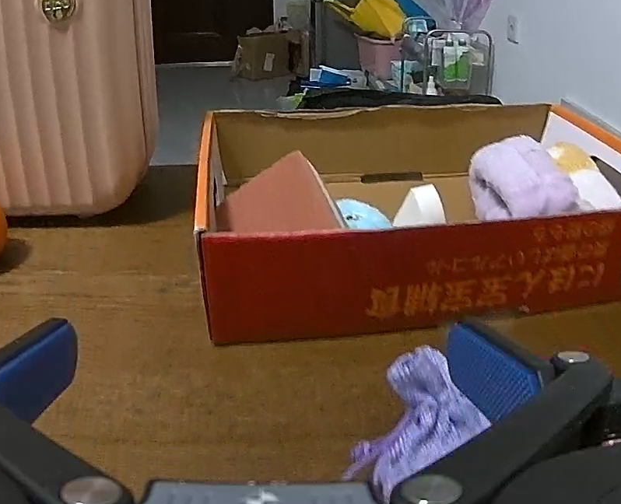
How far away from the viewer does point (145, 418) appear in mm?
263

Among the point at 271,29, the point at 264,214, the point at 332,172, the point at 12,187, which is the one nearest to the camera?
the point at 264,214

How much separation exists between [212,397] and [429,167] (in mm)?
322

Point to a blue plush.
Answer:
(359, 215)

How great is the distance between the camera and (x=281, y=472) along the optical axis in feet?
0.783

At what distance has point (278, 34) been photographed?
12.828 feet

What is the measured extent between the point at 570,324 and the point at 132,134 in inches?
13.07

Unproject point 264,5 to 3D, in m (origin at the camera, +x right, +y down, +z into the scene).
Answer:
(-0.344, -1.939, 4.307)

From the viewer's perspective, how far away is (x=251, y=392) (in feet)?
0.930

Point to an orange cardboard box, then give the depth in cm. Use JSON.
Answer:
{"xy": [422, 282], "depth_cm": 30.8}

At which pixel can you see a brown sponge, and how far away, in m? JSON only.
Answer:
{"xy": [275, 196], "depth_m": 0.345}

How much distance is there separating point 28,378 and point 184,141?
2.885 meters

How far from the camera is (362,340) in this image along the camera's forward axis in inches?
12.62

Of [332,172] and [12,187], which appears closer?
[12,187]

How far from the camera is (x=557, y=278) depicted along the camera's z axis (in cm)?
32.3

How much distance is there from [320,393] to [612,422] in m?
0.203

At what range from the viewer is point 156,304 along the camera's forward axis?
13.64 inches

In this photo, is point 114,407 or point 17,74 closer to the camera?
point 114,407

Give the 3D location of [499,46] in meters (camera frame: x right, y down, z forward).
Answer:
(0.651, -0.677, 1.812)

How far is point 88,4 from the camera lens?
0.347m
